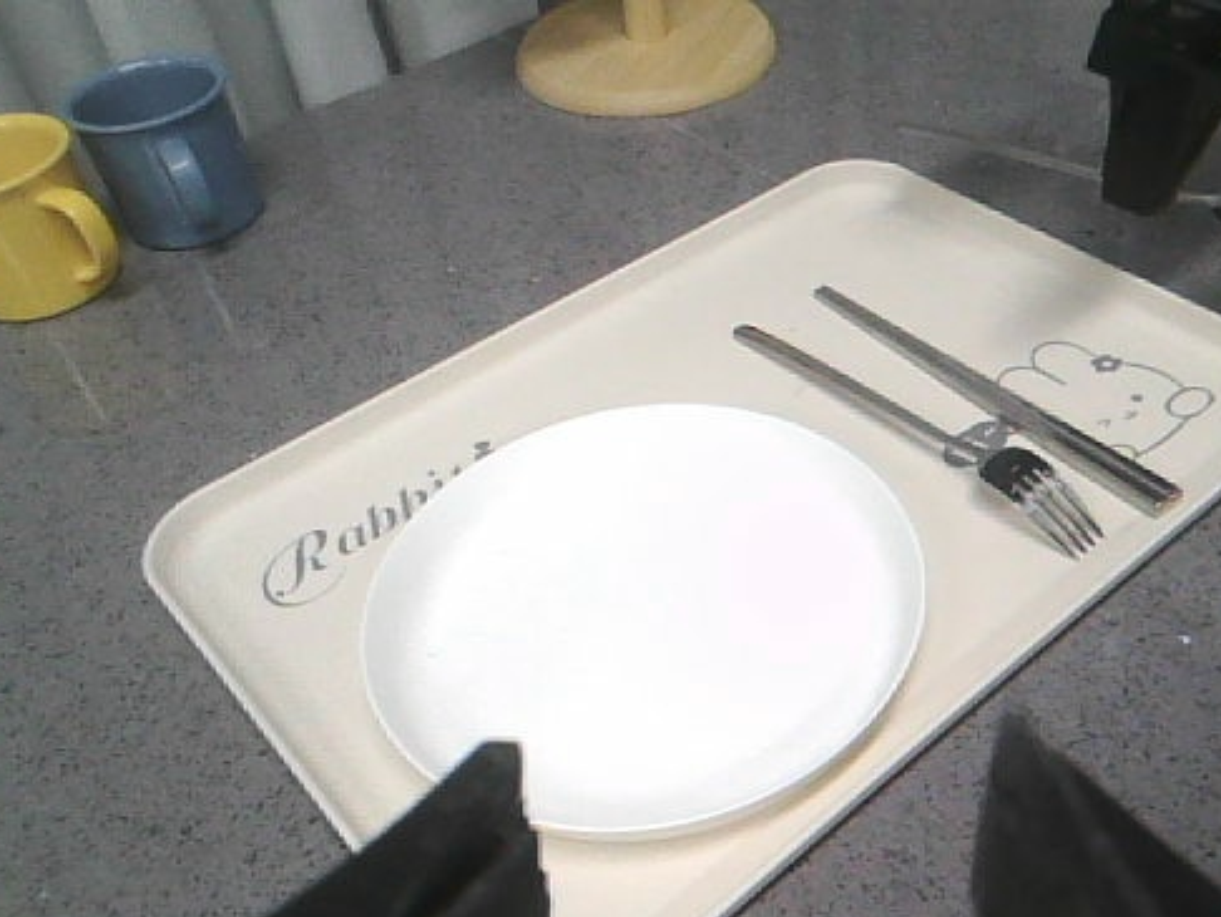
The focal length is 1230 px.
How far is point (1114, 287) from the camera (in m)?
0.52
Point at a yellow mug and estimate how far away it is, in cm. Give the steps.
Pixel: (41, 239)
Opposite edges: (42, 116), (42, 317)
Apparent size = 317 - 116 = 201 px
Physical size ≈ 9.0 cm
Distance = focal length · physical size / apparent size = 1230 · 9.0 / 201 = 55.1 cm
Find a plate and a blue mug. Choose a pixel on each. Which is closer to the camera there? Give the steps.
Plate: pixel (659, 596), depth ≈ 41.9 cm
Blue mug: pixel (157, 124), depth ≈ 55.6 cm
Compare the depths: 41.9 < 55.6
Closer: plate
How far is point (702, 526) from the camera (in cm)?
44.1
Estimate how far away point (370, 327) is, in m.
0.55
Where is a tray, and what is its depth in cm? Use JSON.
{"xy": [262, 558], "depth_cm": 45.0}
